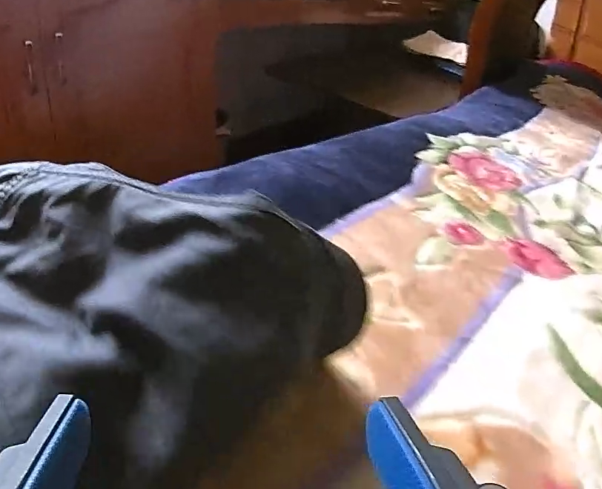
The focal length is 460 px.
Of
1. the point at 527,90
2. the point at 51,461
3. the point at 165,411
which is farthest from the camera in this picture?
the point at 527,90

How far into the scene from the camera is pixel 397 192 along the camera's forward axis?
325 millimetres

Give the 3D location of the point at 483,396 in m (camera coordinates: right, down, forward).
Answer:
(0.080, 0.062, 0.182)

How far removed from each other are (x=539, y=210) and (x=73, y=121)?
80.1cm

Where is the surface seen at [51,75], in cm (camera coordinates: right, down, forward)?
(-43.6, -31.8, 72.2)

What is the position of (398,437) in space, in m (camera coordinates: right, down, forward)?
(0.022, 0.040, 0.092)

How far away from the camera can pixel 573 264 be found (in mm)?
282

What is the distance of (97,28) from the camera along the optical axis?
2.446ft

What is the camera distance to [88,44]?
2.456 feet

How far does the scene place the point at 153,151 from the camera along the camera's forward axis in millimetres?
995

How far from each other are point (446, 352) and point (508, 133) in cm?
38.9

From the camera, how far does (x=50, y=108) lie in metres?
0.75

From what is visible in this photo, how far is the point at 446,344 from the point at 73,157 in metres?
0.85

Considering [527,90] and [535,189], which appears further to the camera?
[527,90]

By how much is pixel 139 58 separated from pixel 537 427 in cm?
91.8

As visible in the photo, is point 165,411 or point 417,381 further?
point 417,381

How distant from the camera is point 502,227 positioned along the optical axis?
30.7 cm

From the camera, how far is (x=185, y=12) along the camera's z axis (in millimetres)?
879

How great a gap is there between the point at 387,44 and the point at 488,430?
1334 millimetres

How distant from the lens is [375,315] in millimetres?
215

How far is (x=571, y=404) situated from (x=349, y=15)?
1.26 m

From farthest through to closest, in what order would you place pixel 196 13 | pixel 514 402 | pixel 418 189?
pixel 196 13, pixel 418 189, pixel 514 402

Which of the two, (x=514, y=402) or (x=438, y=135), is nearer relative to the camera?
(x=514, y=402)
